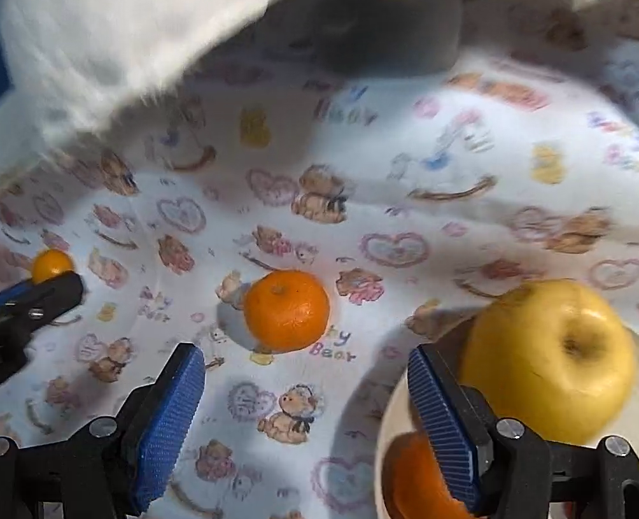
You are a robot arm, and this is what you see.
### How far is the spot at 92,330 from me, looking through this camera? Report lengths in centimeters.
Approximately 25.8 cm.

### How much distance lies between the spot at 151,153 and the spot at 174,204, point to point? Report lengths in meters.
Approximately 0.041 m.

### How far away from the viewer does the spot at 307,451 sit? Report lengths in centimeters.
Approximately 19.2 cm.

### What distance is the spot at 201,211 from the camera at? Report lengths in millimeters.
Approximately 228 mm.

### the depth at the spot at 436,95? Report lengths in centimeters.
Approximately 15.1 cm.

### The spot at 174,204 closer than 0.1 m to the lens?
No.

